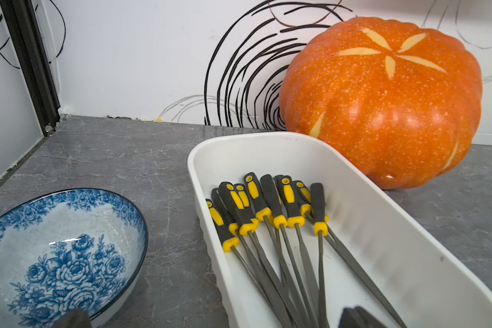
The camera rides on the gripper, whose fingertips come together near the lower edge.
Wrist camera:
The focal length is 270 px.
the box at <422, 277> side relative to gripper (left/right): Right
the bowl at <16, 239> distance (gripper tips): 7 inches
forward distance from fingertips along the gripper's axis to the box at <422, 277>: 3 inches
